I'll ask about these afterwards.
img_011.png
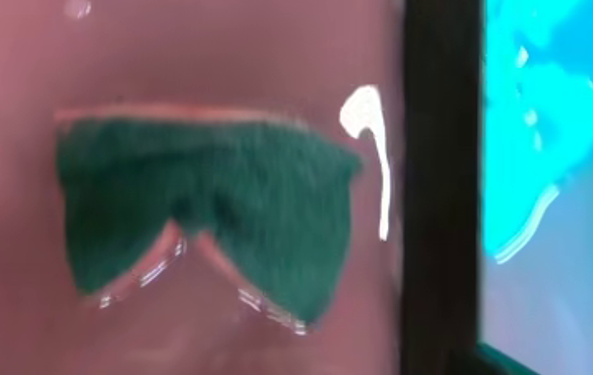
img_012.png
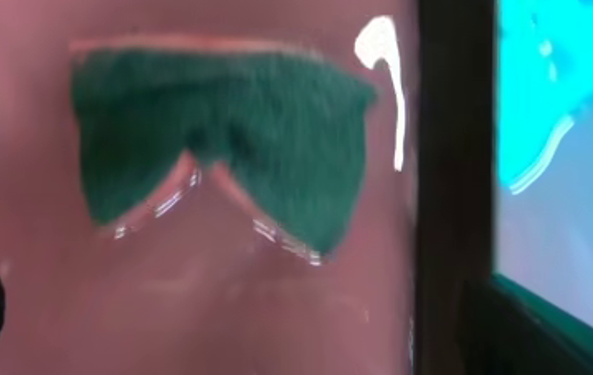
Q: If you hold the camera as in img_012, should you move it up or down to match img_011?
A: up
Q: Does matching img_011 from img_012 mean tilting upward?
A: yes
